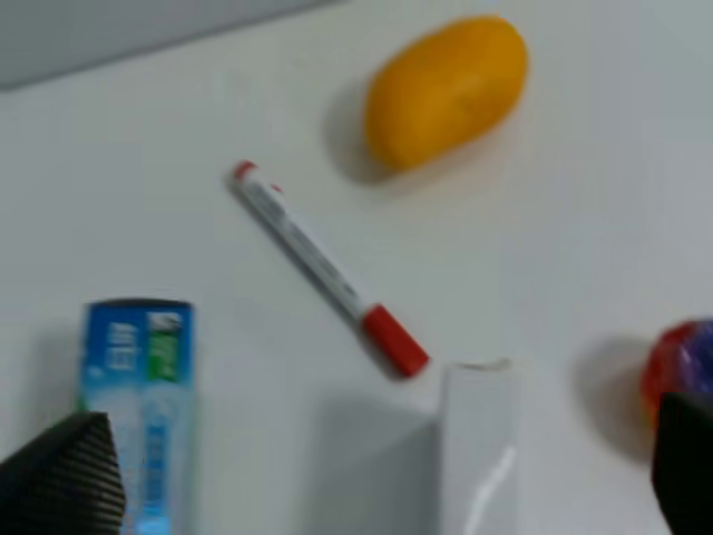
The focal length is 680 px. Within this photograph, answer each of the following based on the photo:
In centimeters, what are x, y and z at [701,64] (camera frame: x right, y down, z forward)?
(23.8, -13.7, 47.0)

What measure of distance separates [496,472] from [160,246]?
0.192m

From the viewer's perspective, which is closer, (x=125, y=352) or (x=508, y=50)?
(x=125, y=352)

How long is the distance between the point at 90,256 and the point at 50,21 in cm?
12.5

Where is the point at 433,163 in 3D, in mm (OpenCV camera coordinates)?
(46, -58, 394)

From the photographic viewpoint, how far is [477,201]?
1.266 ft

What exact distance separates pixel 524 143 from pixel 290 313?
0.603 ft

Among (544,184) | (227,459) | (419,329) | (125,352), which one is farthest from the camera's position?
(544,184)

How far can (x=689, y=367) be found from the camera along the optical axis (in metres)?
0.309

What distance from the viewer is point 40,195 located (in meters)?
0.342

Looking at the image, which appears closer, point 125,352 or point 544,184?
point 125,352

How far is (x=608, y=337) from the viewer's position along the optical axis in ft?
1.173

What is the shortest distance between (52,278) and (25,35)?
0.423ft

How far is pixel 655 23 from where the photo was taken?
0.482 metres

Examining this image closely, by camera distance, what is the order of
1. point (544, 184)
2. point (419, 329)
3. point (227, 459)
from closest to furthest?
1. point (227, 459)
2. point (419, 329)
3. point (544, 184)

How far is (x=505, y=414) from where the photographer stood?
0.262 meters

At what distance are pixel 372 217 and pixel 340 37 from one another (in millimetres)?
132

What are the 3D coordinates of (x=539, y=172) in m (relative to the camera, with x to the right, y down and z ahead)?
(0.109, -0.054, 0.403)

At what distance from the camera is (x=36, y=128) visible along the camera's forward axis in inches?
14.16

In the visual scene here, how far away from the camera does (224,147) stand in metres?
0.374

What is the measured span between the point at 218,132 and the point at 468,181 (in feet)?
0.473

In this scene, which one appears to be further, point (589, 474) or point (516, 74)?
point (516, 74)

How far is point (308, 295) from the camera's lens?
33.9 cm
